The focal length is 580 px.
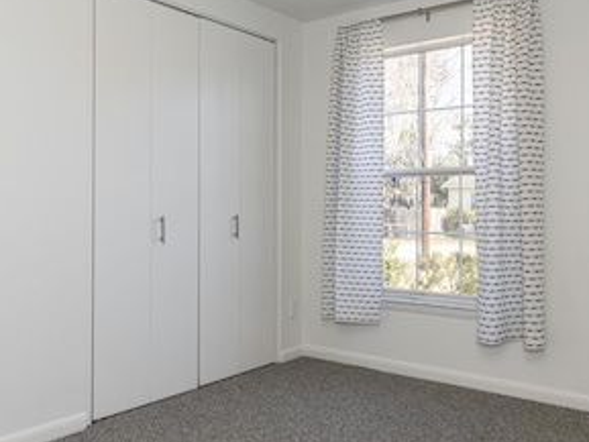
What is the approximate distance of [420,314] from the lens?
3.63 metres

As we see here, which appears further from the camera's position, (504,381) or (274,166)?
(274,166)

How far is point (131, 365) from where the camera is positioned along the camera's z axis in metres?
3.22

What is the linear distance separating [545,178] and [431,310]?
1072mm

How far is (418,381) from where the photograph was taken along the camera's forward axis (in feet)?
11.6

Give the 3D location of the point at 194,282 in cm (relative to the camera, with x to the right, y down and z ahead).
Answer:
(-57, 36, 353)

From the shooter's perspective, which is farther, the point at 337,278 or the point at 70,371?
the point at 337,278

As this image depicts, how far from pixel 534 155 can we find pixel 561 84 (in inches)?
16.4

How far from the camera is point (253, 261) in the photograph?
12.8 ft

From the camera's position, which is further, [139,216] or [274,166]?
[274,166]

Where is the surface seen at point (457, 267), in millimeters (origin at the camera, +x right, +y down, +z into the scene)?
(1023, 290, 3532)

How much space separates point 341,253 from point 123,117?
5.10ft

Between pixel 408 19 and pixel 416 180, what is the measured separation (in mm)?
1029

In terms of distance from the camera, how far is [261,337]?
3972mm

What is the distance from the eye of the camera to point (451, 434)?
270 cm

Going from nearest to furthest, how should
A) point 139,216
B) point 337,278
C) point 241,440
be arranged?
point 241,440, point 139,216, point 337,278

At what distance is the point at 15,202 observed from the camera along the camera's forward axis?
2.75m

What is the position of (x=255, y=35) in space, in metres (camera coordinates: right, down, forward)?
(-0.23, -1.22, 3.85)

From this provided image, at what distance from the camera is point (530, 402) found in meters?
3.11

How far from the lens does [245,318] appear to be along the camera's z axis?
3855 mm

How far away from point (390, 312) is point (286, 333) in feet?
2.58

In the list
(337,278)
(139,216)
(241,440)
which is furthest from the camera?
(337,278)

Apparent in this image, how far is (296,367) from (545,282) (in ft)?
5.64
